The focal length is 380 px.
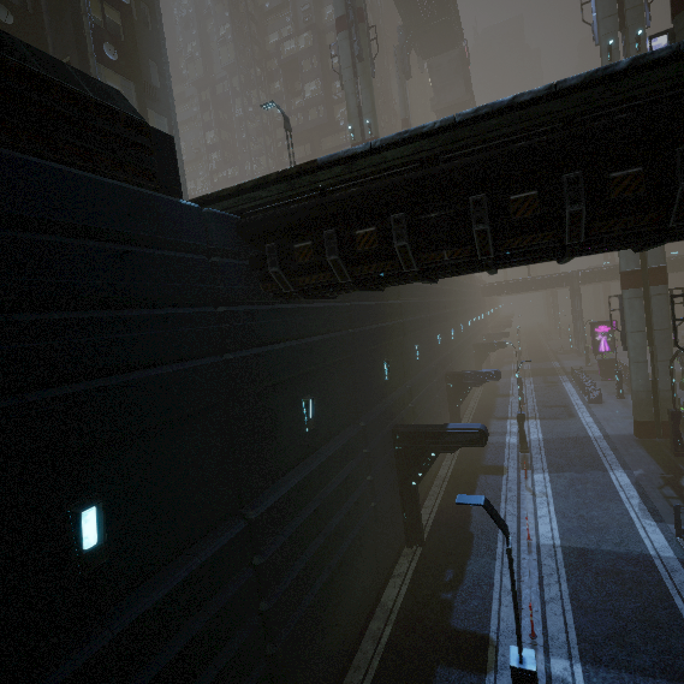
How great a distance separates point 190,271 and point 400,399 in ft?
39.4

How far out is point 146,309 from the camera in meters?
5.99

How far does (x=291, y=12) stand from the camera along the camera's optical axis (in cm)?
4756

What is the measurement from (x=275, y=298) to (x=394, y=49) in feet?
154

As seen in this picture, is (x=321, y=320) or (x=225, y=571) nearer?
(x=225, y=571)

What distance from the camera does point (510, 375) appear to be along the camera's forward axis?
46873 mm

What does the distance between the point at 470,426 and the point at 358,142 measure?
894 inches

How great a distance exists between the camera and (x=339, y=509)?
10.9 m

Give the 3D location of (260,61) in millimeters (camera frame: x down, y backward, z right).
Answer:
(-38266, -52509, -11110)

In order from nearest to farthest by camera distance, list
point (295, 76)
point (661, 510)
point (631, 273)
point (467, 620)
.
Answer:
point (467, 620), point (661, 510), point (631, 273), point (295, 76)

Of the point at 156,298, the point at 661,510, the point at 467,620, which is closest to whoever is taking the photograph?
the point at 156,298

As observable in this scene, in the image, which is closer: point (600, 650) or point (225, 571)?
point (225, 571)

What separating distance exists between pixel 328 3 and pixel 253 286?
2241 inches

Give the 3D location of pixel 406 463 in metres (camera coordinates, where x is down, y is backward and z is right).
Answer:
(4.80, -15.19, 2.58)

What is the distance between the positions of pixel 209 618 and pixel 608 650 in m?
10.4

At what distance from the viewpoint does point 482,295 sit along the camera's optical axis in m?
57.9

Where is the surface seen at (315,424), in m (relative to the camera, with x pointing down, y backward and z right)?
(2.25, -10.51, -0.71)

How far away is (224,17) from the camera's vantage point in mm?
52420

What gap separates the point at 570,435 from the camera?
24935 mm

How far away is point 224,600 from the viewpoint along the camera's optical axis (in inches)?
268

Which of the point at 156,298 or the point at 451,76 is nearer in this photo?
the point at 156,298

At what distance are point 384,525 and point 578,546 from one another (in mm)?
7317

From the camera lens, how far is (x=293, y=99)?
168 ft
